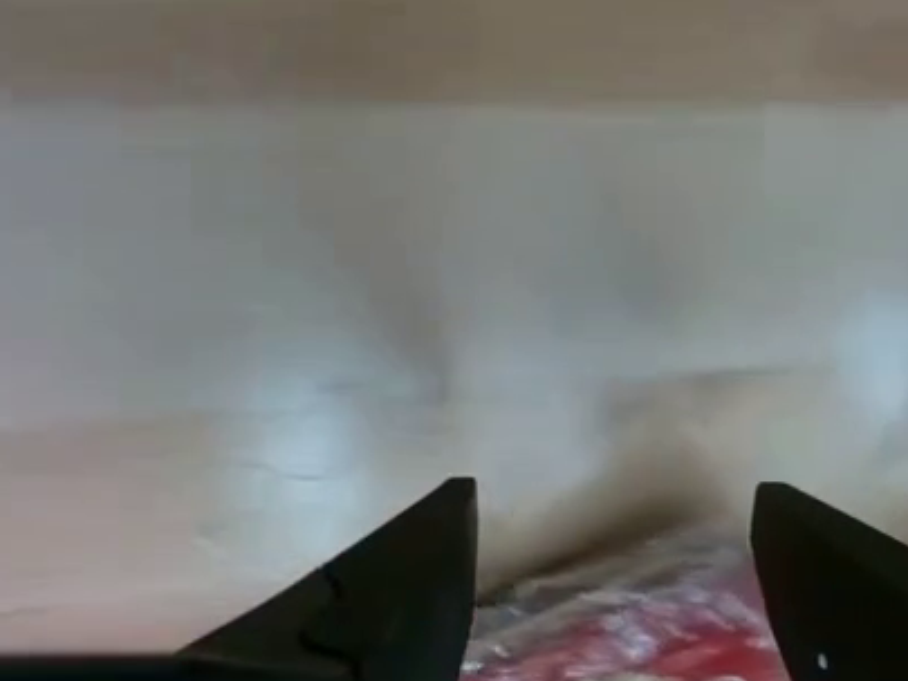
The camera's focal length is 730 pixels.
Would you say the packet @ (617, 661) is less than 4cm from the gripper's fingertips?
Nope
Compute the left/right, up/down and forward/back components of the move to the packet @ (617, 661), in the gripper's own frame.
Right 0.4cm, down 5.4cm, forward 2.9cm
